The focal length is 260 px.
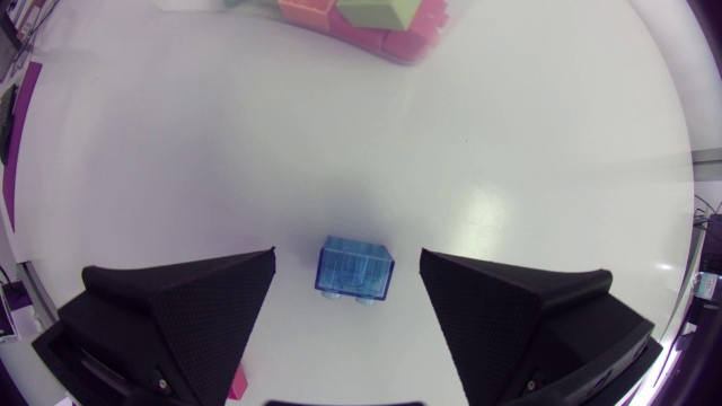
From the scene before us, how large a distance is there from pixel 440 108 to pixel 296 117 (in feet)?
0.268

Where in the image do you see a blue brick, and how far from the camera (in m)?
[355,271], 0.105 m

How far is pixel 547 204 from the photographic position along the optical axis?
13.5 cm

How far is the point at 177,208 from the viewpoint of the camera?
13.4 cm

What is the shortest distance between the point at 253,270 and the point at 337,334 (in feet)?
0.252

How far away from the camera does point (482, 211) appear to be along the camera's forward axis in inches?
5.30

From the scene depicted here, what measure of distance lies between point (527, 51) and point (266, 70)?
185 millimetres

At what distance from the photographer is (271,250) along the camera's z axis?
10.8 centimetres

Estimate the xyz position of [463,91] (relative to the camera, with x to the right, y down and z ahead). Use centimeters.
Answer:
(6.7, -5.9, 13.6)

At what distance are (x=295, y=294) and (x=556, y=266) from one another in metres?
0.179

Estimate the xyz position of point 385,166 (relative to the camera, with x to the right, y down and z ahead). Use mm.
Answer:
(18, -13, 135)

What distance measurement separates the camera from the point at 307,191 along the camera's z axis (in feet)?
0.442

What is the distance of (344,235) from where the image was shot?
13.4 centimetres

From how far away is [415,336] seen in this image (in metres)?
0.133

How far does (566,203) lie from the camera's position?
135 mm
